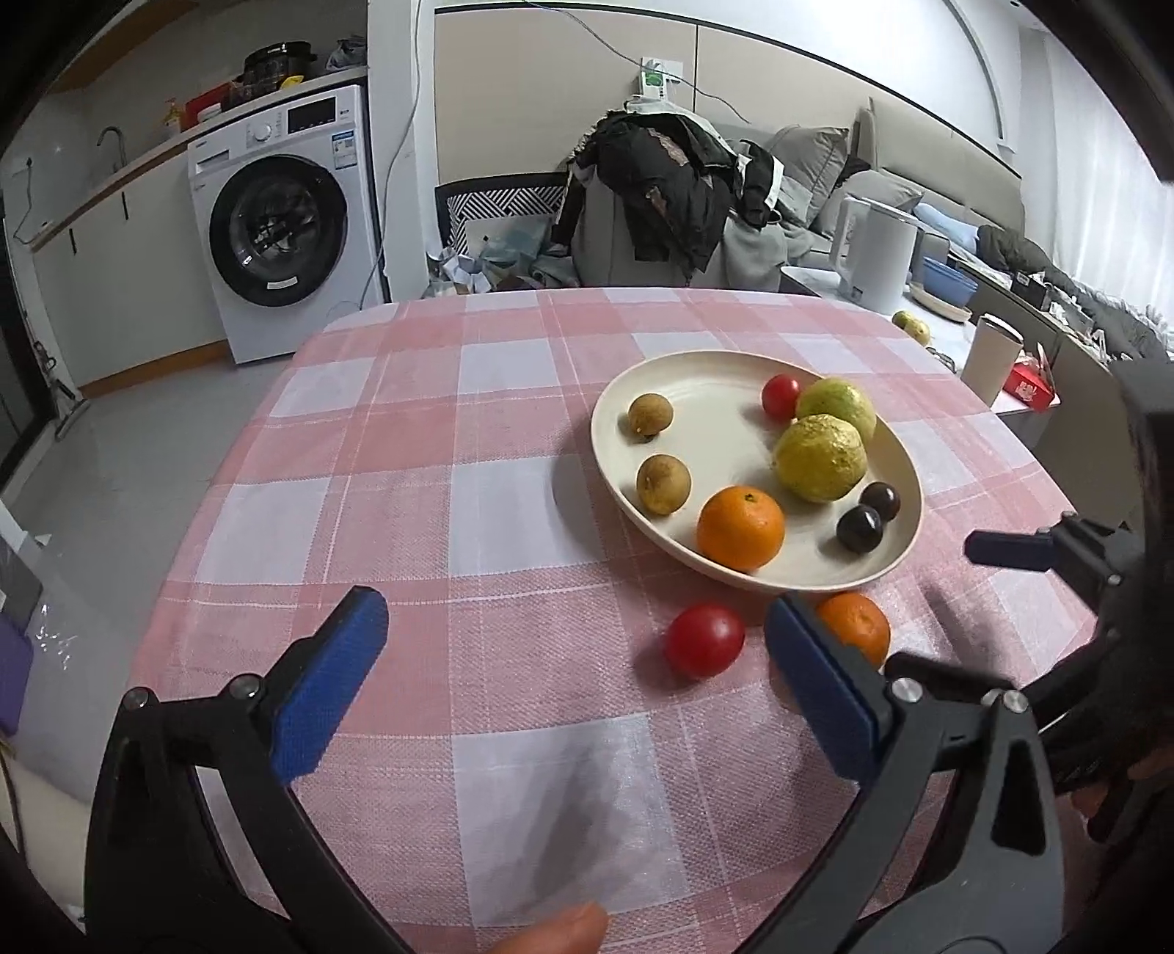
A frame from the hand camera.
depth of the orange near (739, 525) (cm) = 21.1
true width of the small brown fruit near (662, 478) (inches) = 1.2
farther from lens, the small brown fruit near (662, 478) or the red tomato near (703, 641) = small brown fruit
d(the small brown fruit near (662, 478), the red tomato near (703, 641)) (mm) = 101
